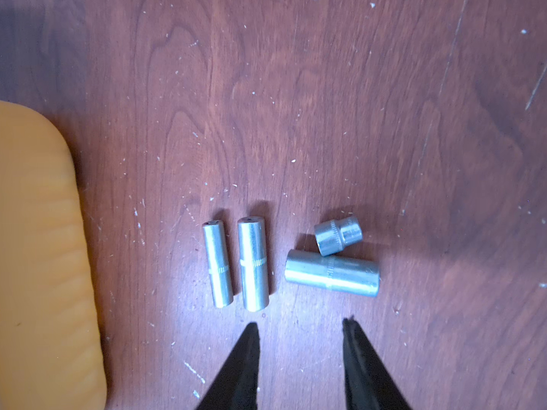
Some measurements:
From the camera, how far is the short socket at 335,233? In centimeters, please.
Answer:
12.6 cm
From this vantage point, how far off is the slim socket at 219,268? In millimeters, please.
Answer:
147 mm
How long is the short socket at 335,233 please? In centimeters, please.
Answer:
2.2 cm
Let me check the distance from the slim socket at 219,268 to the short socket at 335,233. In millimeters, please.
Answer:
71 mm
